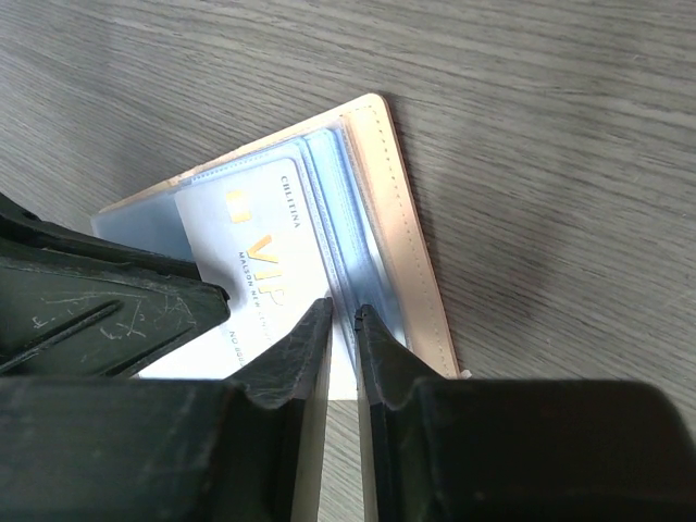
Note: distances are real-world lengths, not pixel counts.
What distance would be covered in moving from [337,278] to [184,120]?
0.324 feet

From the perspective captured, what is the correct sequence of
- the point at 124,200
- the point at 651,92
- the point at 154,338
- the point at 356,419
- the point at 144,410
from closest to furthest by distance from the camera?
the point at 144,410, the point at 651,92, the point at 154,338, the point at 356,419, the point at 124,200

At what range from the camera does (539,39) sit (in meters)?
0.109

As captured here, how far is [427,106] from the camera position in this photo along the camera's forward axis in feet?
0.419

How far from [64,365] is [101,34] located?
14.9 centimetres

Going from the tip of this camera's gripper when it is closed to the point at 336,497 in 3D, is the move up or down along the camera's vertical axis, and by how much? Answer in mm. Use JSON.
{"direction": "down", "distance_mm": 86}

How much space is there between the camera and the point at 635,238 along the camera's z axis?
0.358 ft

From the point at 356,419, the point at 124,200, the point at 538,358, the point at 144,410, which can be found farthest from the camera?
the point at 124,200

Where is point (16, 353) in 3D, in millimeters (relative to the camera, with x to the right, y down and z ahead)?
(-106, 30, 134)

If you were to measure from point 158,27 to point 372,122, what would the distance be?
0.359ft

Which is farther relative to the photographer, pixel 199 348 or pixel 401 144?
pixel 199 348

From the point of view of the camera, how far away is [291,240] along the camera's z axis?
0.486 ft

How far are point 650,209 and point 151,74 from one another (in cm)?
19.1

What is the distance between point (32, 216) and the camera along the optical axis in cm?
16.2

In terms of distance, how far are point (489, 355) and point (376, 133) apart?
0.259 feet

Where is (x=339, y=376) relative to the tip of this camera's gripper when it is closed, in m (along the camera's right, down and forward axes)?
(-0.001, 0.025, 0.007)

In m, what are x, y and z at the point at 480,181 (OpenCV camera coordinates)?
(0.038, -0.023, 0.125)

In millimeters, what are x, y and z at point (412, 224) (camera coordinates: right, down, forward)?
(20, -11, 134)

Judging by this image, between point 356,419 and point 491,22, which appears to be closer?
point 491,22

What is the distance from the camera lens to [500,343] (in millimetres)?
133

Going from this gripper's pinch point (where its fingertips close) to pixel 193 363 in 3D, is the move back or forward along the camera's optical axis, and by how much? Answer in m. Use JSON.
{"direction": "forward", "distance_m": 0.043}

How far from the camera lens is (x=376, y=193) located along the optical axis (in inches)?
5.28

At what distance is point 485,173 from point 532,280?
0.112 feet

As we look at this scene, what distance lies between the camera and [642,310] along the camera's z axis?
112mm

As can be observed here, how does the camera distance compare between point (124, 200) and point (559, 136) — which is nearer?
point (559, 136)

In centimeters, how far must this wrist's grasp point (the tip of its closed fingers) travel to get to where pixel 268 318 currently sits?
3.2

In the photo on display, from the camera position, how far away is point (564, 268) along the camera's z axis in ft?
0.391
